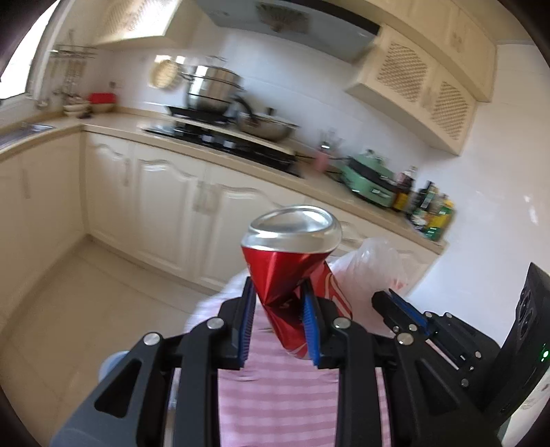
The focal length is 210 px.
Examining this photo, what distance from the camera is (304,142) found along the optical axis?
123.0 cm

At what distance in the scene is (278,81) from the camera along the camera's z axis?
3.484 ft

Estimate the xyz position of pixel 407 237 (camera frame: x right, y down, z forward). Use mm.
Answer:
(630, 38, 878)

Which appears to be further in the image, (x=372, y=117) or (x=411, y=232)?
(x=372, y=117)

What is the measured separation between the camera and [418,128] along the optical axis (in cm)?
96.5

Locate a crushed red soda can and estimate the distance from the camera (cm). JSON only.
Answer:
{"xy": [292, 272], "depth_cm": 9.9}

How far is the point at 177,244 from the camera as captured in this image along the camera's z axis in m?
0.972

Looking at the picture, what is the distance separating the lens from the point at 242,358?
0.069m

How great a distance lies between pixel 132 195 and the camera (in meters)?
0.853

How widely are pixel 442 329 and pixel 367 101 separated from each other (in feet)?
4.381

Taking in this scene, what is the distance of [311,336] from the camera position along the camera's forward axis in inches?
3.08

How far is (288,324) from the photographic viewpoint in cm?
10.6

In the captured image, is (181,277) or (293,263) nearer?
(293,263)

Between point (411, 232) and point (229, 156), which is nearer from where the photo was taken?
point (229, 156)

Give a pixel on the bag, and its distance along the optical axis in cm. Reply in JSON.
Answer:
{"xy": [375, 272], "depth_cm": 15.8}

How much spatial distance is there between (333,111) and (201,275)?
1.240m

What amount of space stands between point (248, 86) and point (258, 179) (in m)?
0.760

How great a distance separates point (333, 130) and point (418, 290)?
1097 mm

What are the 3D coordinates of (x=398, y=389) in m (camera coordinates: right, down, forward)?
(0.041, 0.054, 0.047)
